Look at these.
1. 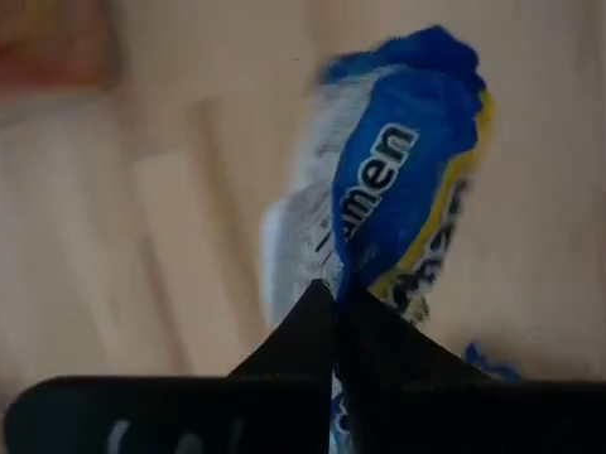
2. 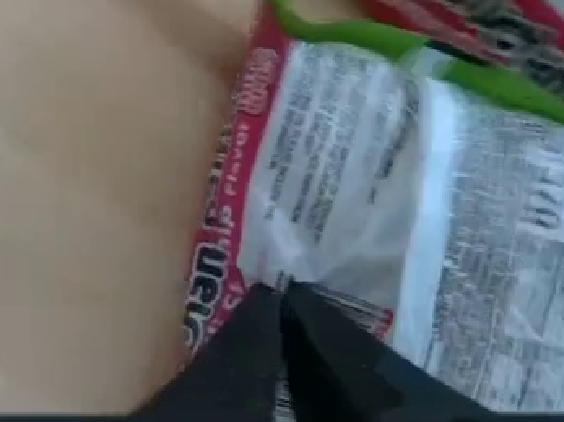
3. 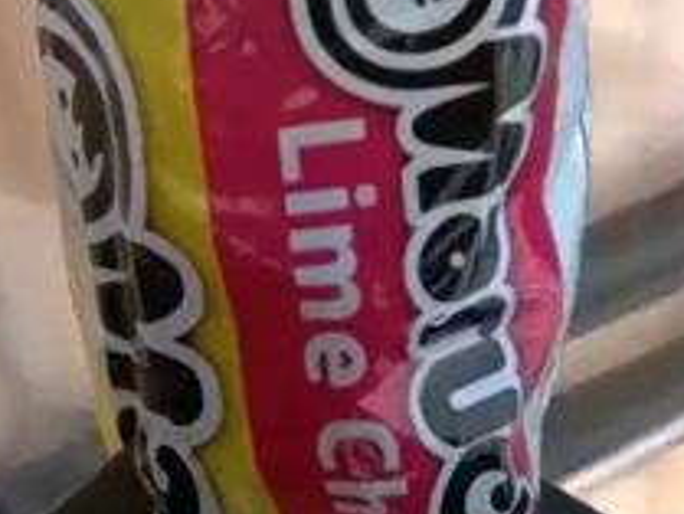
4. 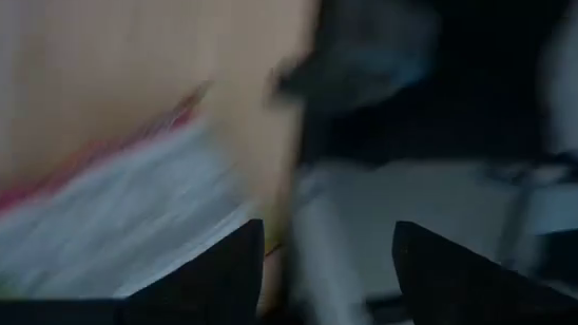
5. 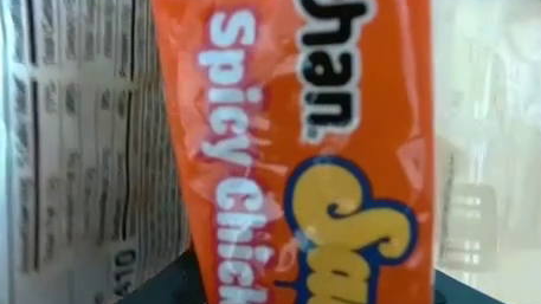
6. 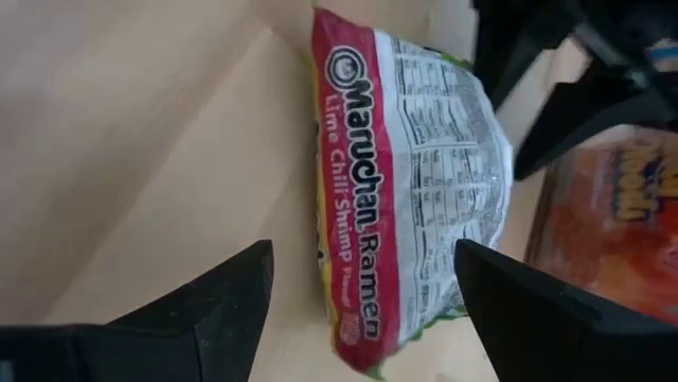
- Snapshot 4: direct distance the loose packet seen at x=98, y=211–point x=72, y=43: 0.091 m.
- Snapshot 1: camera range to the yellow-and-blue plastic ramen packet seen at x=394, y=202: 0.105 m.
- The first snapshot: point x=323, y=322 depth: 0.079 m.
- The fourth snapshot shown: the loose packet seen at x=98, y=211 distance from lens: 0.198 m.
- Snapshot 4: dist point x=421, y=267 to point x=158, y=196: 0.175 m.
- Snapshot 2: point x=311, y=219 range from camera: 0.109 m.
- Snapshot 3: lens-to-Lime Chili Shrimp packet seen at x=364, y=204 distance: 0.070 m.
